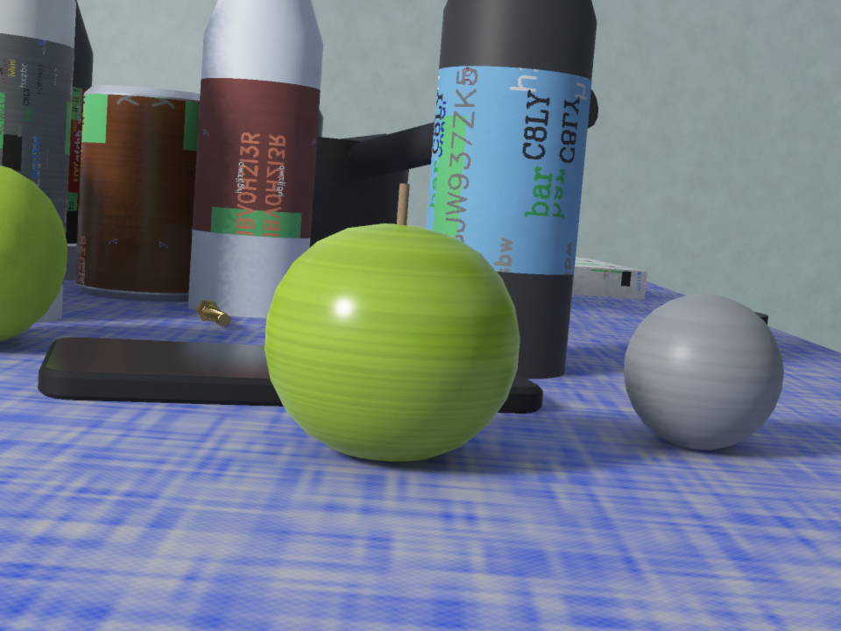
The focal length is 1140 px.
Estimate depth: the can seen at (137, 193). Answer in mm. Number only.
587
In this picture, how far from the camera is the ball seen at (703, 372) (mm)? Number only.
305
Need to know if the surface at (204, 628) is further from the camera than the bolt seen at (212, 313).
No.
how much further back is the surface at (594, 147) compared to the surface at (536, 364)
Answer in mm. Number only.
3507
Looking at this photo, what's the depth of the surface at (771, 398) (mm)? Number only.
312
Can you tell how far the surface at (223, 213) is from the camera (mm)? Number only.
558
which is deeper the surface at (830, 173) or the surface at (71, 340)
surface at (830, 173)
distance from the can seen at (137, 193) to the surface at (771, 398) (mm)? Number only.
376
